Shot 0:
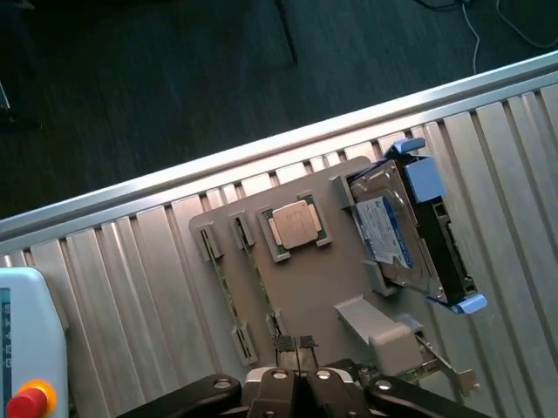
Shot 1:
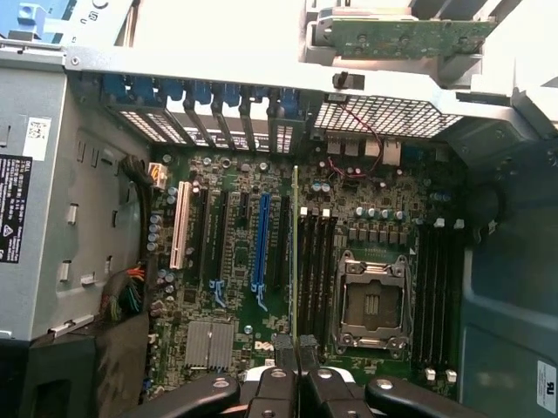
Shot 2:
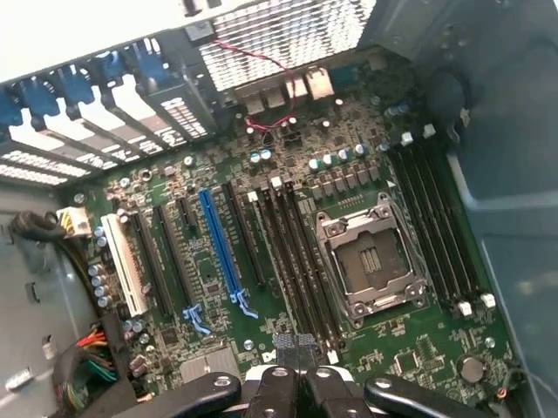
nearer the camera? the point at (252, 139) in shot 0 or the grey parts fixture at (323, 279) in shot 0 The grey parts fixture at (323, 279) in shot 0.
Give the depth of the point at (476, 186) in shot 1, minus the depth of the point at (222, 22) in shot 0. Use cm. -92 cm.
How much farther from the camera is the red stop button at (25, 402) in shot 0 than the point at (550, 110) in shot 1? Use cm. 9 cm.
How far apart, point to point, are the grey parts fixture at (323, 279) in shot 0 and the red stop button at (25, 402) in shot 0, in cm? Around 30 cm.
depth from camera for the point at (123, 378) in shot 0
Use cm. Around 36 cm.
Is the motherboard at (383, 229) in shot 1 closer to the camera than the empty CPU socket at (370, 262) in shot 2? No.
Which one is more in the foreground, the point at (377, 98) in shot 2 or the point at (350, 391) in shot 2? The point at (350, 391) in shot 2.
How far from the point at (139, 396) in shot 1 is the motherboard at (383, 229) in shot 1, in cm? Around 29 cm.
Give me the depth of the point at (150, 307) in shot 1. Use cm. Around 33 cm.
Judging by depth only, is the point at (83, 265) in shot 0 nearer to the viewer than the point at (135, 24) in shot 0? Yes.
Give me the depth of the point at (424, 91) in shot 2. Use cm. Around 29 cm.
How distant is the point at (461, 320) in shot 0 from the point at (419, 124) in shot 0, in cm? Around 23 cm.
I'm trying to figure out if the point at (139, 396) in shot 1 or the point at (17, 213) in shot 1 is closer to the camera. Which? The point at (17, 213) in shot 1.
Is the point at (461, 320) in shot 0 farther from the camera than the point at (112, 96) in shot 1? Yes.
